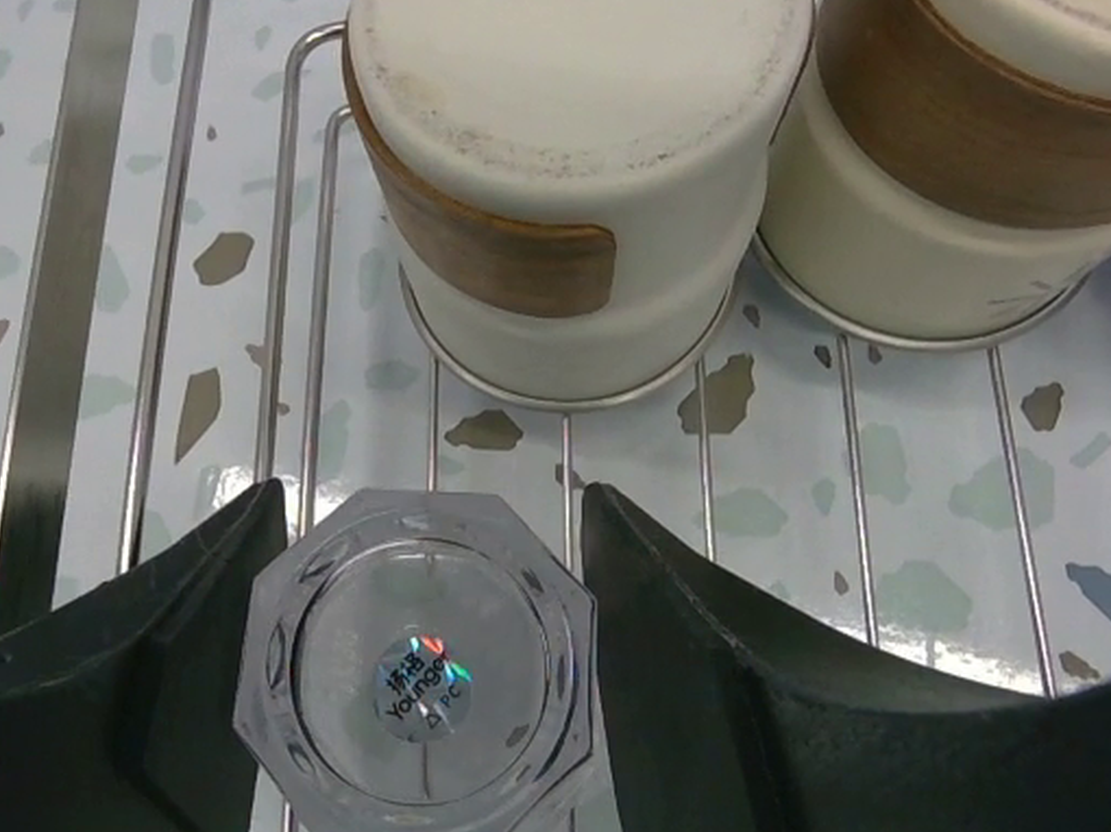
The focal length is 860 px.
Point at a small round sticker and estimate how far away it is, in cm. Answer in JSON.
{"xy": [421, 684], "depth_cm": 11.2}
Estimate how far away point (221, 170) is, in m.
0.252
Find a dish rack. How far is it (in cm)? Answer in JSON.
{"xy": [848, 410], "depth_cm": 20.4}
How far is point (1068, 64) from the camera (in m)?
0.108
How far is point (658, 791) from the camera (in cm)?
9.7
